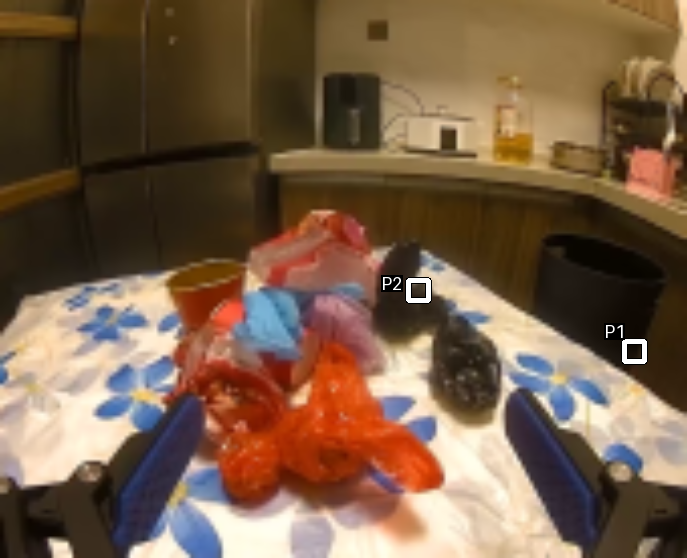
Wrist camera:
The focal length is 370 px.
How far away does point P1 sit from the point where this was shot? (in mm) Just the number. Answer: 411
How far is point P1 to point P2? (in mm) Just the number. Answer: 366
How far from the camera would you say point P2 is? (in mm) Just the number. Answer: 390
